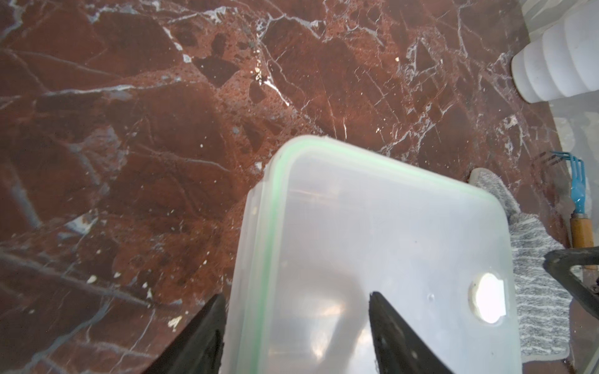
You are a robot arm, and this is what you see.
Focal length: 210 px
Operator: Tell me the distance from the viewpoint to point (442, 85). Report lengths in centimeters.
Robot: Around 28.5 centimeters
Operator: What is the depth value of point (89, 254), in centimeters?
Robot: Around 11.8 centimeters
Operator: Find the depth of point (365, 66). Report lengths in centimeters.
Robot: Around 23.0 centimeters
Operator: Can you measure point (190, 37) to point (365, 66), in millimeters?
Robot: Around 173 millimeters
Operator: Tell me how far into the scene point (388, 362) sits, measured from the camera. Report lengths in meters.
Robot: Around 0.078 meters
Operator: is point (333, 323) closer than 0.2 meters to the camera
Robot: Yes
